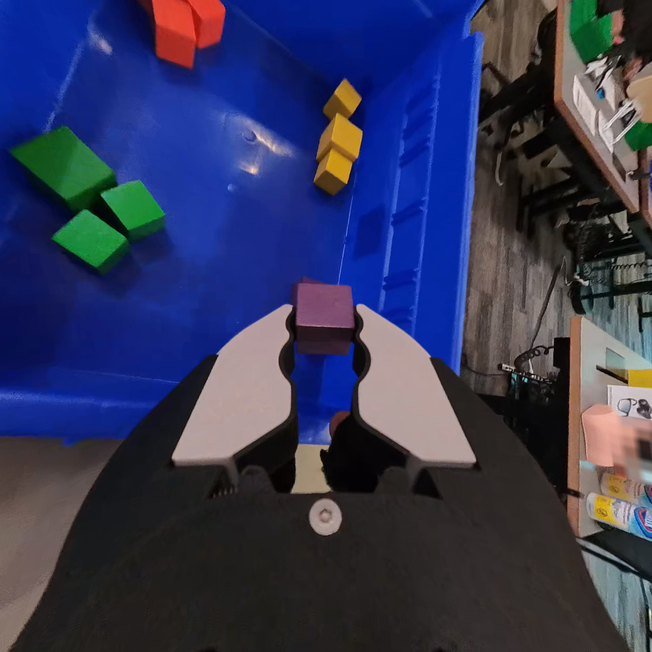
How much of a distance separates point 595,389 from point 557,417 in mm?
186

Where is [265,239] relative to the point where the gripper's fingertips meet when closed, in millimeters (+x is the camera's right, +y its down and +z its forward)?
(-43, -53, 51)

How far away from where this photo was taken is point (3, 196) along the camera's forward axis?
127 mm

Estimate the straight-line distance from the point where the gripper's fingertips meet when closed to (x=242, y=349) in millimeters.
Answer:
59

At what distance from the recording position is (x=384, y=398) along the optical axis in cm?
7.9

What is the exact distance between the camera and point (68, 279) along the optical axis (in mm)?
139

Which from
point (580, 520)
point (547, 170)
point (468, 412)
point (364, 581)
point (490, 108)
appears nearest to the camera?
point (364, 581)

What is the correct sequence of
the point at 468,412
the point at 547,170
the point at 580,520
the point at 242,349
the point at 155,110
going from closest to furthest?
the point at 468,412
the point at 242,349
the point at 155,110
the point at 580,520
the point at 547,170

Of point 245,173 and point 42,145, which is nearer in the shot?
point 42,145

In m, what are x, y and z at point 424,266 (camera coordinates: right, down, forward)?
(0.057, -0.034, 0.159)

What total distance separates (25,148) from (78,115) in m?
0.048

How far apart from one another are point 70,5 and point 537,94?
87.85 inches

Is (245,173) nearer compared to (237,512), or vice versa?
(237,512)

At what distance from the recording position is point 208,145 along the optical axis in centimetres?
17.9

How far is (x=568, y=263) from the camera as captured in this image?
9.698 feet

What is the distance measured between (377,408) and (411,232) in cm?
13.3

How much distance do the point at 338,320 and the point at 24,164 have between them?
148 millimetres

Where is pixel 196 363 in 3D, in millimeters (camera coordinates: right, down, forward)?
(-79, 23, 166)

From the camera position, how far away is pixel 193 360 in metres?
0.166

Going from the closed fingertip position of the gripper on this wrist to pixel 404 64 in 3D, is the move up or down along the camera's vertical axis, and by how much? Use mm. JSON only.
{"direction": "up", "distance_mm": 195}

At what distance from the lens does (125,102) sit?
15.7 cm

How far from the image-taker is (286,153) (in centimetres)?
20.8

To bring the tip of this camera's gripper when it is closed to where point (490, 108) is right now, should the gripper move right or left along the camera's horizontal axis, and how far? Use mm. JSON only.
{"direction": "right", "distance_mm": 1028}

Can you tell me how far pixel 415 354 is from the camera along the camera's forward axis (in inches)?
3.76

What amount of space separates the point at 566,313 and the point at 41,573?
379.9cm

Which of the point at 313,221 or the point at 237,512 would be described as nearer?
the point at 237,512

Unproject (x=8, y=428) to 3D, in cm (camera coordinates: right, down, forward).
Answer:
(-10.6, 3.4, 9.2)
